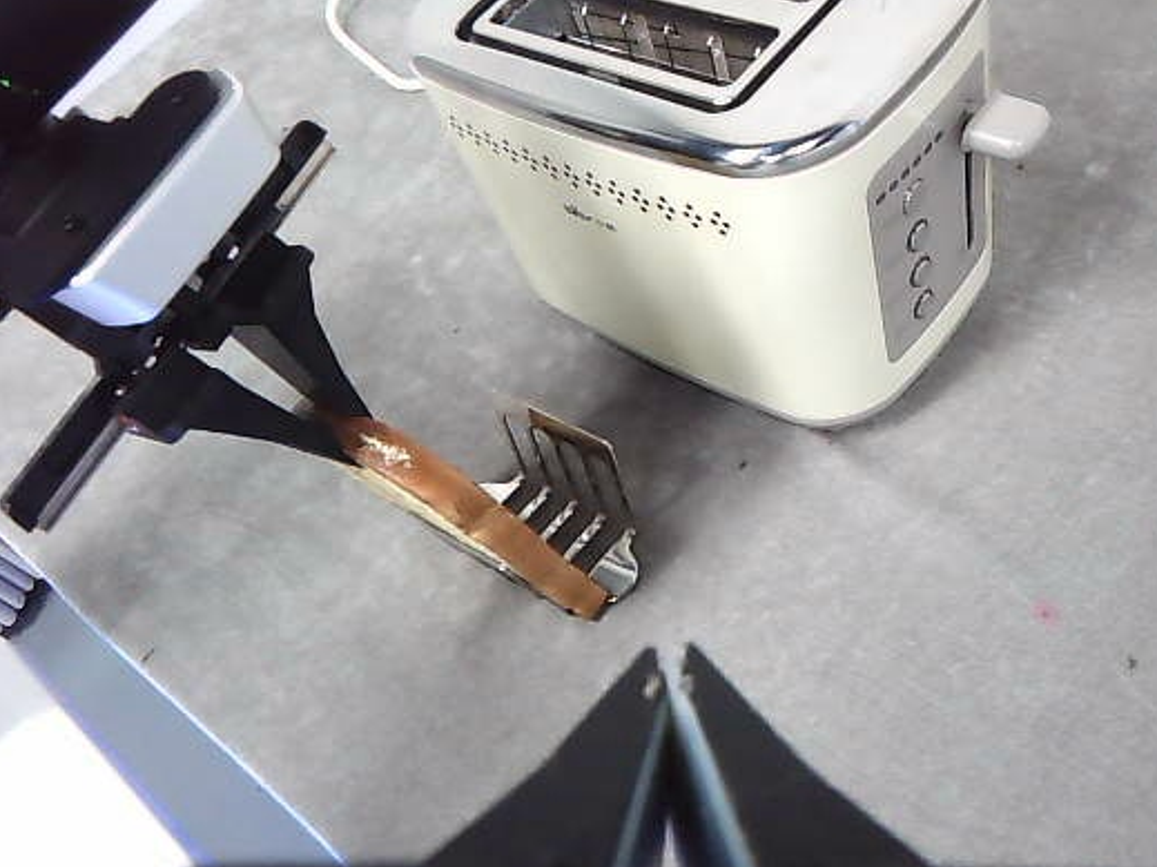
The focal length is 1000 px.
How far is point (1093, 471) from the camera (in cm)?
45.1
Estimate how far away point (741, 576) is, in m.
0.468
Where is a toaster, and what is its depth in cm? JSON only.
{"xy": [723, 168], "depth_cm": 36.0}
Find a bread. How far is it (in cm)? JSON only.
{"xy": [475, 522], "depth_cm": 38.9}
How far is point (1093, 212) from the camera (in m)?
0.532
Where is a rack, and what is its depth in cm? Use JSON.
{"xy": [578, 495], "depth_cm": 51.3}
